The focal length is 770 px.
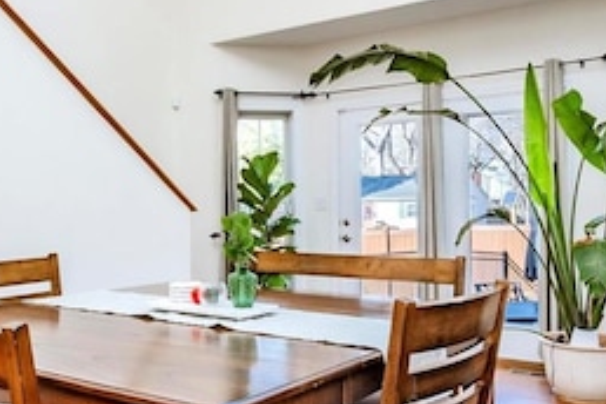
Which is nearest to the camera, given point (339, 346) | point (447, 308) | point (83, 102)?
point (447, 308)

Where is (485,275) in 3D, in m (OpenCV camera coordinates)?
(1.37, 0.58, 5.90)

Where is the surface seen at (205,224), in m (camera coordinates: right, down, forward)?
(-0.78, 0.19, 6.09)

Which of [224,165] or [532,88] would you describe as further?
[224,165]

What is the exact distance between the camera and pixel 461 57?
564 centimetres

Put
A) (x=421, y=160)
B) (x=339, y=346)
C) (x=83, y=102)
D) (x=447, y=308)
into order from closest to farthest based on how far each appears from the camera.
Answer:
(x=447, y=308), (x=339, y=346), (x=83, y=102), (x=421, y=160)

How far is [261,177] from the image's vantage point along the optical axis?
5.90 metres

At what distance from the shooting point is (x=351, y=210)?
614 cm

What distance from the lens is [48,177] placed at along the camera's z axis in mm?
3759

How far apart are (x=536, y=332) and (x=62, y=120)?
3.36 meters

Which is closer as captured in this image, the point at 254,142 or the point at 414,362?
the point at 414,362

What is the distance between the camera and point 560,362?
419 cm

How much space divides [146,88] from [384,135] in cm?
186

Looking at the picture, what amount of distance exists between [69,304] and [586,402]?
9.69 ft

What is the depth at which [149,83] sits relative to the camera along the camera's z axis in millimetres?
6119

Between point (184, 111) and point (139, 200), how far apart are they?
2104 mm

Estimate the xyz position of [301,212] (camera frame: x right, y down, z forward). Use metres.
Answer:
(-0.02, 0.10, 6.28)

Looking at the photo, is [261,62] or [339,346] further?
[261,62]

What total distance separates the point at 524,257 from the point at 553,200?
1.48m

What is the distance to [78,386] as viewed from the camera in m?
1.35

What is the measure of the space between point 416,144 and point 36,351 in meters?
4.54

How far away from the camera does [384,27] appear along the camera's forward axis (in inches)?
227

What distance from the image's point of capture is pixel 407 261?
2542 millimetres
